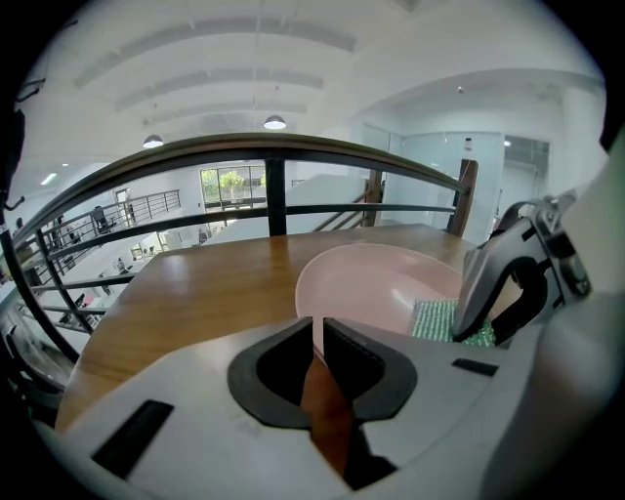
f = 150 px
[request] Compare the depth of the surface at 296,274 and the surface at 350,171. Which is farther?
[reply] The surface at 350,171
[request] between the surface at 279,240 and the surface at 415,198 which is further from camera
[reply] The surface at 415,198
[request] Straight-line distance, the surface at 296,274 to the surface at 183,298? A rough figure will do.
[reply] About 181mm
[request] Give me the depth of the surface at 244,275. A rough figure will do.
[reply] About 232mm
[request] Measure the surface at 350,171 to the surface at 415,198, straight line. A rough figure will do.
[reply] About 2041mm
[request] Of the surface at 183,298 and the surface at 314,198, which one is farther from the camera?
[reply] The surface at 314,198
